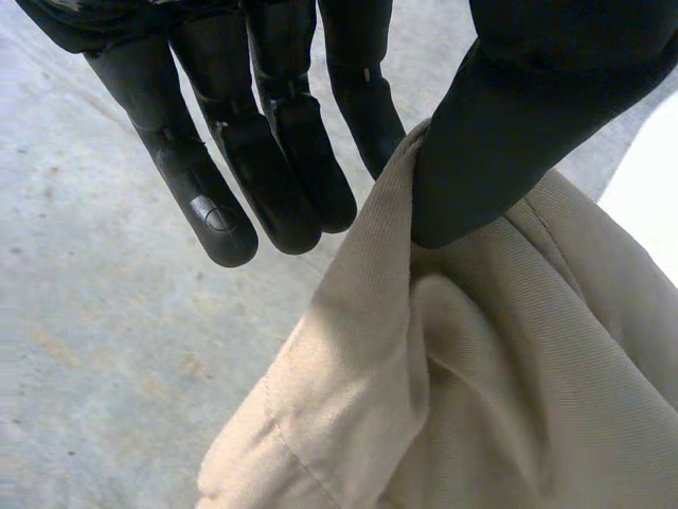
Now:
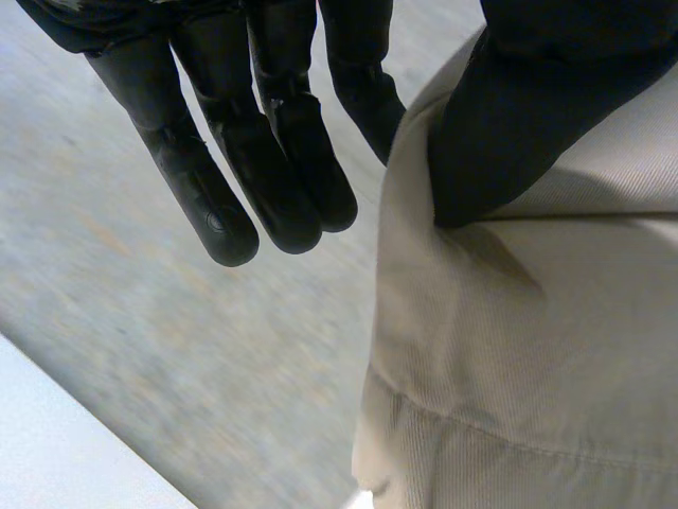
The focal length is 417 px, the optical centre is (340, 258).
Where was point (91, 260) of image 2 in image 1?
[39, 376]
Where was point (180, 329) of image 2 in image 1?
[140, 443]
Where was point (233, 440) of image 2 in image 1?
out of view
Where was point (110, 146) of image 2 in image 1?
[60, 252]
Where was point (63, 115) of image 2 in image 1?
[9, 225]
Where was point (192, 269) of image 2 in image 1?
[151, 375]
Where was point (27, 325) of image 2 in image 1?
out of view
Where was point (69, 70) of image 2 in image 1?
[17, 180]
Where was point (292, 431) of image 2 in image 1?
out of view
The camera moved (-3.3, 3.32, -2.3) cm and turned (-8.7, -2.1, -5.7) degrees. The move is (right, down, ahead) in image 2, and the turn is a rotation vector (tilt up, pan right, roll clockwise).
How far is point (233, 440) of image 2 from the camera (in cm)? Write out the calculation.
Same point in image 1: out of view, so can't triangulate
Estimated depth ≈ 67.6 cm
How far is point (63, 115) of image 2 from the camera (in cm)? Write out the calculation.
Same point in image 1: (9, 225)
Lens distortion: small
Corrected for the turn = (9, 225) rotated by (8.7, 2.1, 5.7) degrees = (32, 130)
Parallax in x = 32 − 63 = -31 px
Pixels from centre = 32 − 340 = -308 px
Depth = (focal length × move right − pixels from centre × move ahead) ÷ parallax = (417 × (-3.3) − (-308) × (-2.3)) ÷ (-31) = (-1376.1 − 708.4) ÷ (-31) = -2084.5 ÷ (-31) = 67.2 cm
